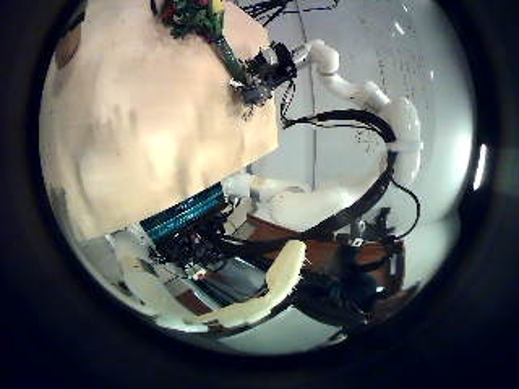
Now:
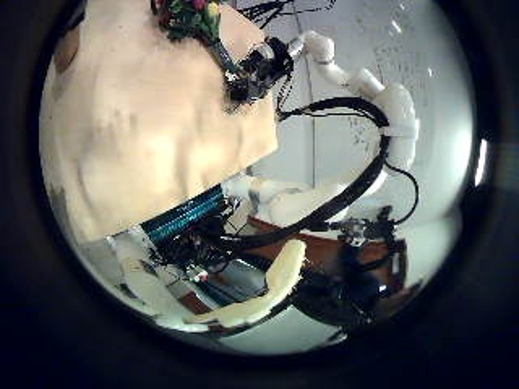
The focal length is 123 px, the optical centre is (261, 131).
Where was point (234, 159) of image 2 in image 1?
[234, 159]
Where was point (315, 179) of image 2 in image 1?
[315, 178]
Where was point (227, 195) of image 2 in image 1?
[227, 193]
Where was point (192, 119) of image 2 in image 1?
[193, 117]
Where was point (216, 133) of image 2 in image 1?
[217, 132]
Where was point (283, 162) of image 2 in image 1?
[283, 162]
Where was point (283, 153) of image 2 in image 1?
[282, 151]
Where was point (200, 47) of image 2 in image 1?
[203, 44]
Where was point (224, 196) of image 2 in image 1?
[224, 195]
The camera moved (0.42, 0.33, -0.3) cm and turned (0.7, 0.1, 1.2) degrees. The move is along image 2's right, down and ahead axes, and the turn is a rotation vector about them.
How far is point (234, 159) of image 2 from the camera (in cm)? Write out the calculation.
In image 1: (234, 159)
Lens distortion: small
Without the rotation = (234, 159) rotated by (-0.7, -0.1, -1.2) degrees = (234, 161)
Shift in y = 161 - 159 = 2 px, too small to triangulate
Estimated depth ≈ 45.5 cm
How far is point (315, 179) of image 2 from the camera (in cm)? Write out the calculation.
In image 1: (315, 178)
Lens distortion: too large to triangulate
Estimated depth ≈ 113.9 cm
